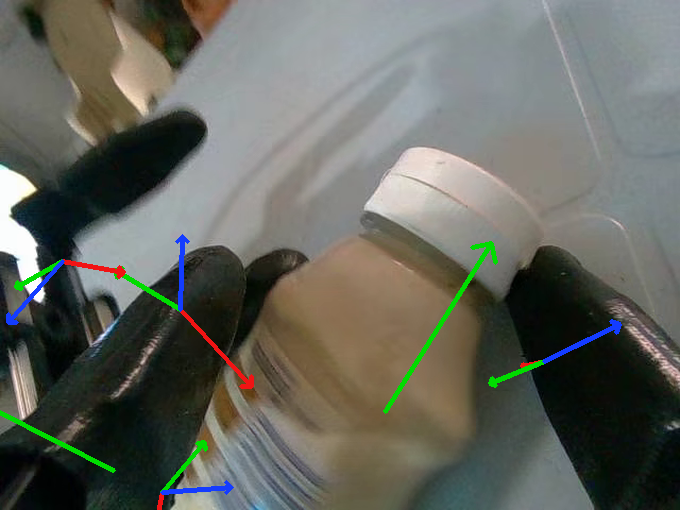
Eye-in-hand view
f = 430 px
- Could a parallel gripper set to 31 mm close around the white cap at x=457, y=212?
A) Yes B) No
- A) Yes
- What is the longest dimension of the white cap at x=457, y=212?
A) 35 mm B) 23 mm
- A) 35 mm
